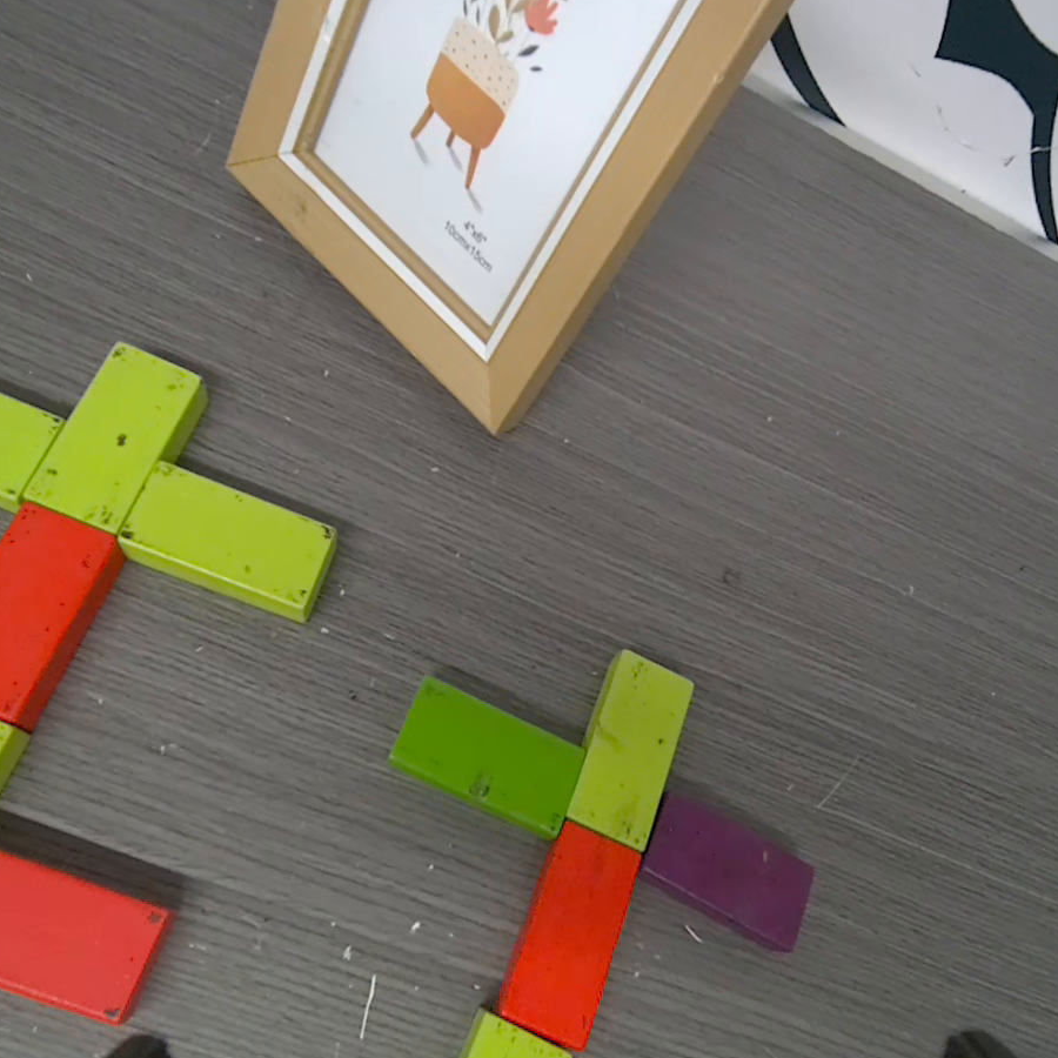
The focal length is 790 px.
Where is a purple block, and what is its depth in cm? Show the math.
Position in the image: (729, 875)
Endpoints: (655, 827), (804, 912)
Size in pixels = √((804 - 655)² + (912 - 827)²) = 172 px
Actual size ≈ 5.8 cm
Distance from the camera = focal length · actual size / size in pixels = 790 · 5.8 / 172 = 26.6 cm
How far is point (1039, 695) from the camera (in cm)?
33.6
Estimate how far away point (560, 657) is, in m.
0.29
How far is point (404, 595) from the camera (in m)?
0.28
